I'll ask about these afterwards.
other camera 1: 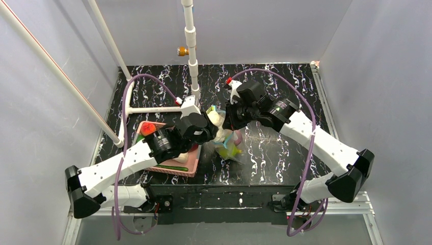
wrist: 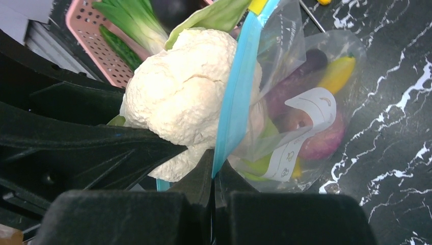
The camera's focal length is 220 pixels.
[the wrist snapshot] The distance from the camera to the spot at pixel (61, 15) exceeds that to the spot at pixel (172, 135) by 401mm.
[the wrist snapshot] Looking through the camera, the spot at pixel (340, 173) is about 333mm away.
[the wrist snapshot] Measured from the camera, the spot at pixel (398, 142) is 300mm away.
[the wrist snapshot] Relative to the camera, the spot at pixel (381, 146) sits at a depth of 308mm.
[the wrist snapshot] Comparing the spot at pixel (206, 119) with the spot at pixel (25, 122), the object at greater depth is the spot at pixel (206, 119).
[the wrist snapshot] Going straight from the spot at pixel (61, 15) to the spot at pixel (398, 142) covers 725mm.
